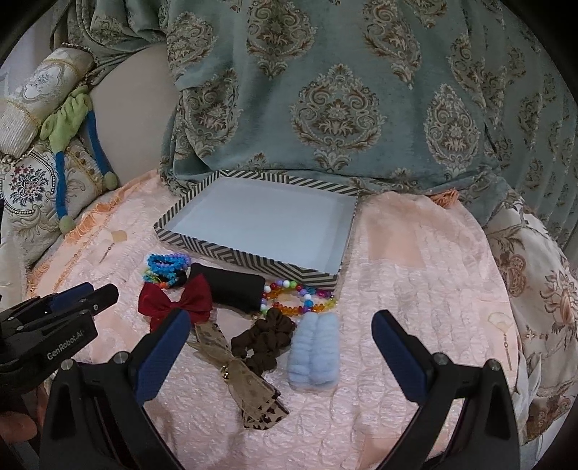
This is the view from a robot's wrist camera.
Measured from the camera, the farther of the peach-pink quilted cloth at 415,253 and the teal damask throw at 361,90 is the teal damask throw.
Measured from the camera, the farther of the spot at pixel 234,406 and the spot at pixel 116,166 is the spot at pixel 116,166.
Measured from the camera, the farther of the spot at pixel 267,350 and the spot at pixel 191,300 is the spot at pixel 191,300.
